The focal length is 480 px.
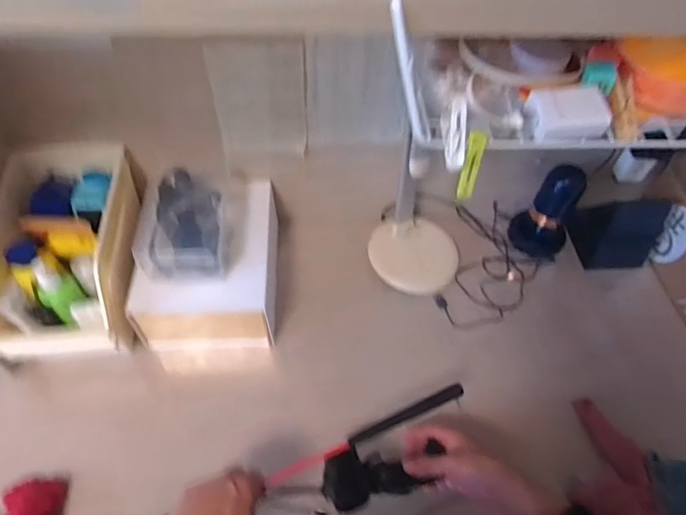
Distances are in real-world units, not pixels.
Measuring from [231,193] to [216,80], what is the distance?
0.162 m

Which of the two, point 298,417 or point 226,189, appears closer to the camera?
point 298,417

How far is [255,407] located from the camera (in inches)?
26.79

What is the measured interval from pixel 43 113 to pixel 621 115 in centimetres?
68.9

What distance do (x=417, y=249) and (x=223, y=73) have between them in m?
0.398

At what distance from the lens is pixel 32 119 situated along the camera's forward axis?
2.181 feet

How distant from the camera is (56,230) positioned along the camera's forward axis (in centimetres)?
66.0

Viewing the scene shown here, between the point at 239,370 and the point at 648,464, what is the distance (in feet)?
1.811

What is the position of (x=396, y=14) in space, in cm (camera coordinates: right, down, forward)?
(3.2, -14.7, 30.2)

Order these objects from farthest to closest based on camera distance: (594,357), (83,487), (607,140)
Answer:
(594,357)
(83,487)
(607,140)

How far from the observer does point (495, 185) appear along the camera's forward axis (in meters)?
0.845

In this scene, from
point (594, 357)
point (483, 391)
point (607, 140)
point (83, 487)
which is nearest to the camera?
point (607, 140)

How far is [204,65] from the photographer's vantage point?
0.628 metres

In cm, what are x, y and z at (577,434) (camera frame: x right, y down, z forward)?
(32.1, 24.2, 65.5)

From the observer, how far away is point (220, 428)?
66.5cm

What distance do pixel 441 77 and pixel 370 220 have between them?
1.527 feet

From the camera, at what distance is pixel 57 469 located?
0.606 meters

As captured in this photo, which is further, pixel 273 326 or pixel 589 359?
pixel 589 359

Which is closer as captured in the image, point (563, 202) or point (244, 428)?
point (244, 428)

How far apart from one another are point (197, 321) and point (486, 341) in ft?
1.444

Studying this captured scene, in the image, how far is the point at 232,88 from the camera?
2.155ft

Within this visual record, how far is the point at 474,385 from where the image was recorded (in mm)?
704

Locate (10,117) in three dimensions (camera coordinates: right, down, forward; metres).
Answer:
(-0.446, -0.187, 0.655)
